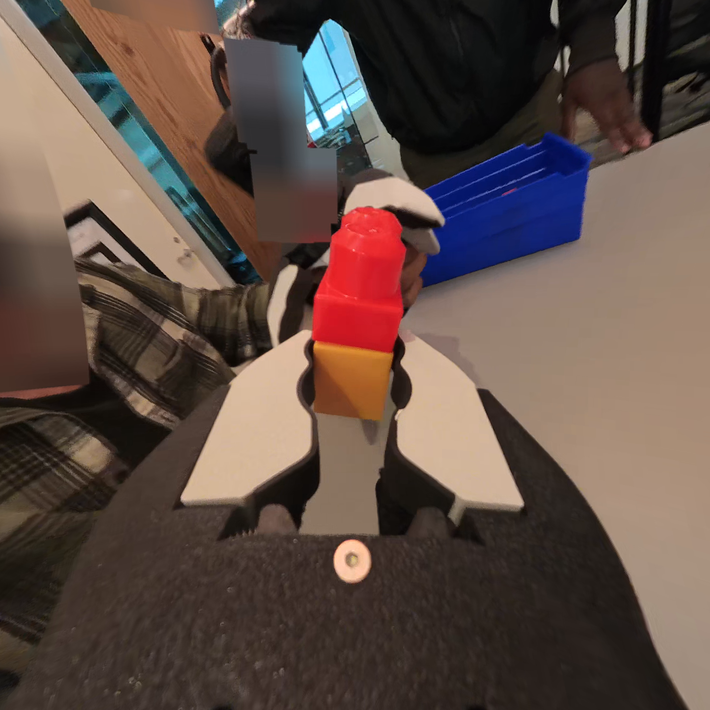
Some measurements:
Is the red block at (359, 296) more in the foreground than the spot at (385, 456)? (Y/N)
N

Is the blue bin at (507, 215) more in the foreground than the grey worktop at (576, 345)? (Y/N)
N

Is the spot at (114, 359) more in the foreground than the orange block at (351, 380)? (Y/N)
N

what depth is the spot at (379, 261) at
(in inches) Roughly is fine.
About 4 in.

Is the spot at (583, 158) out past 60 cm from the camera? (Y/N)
N

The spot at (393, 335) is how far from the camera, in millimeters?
Somewhere near 110 mm.

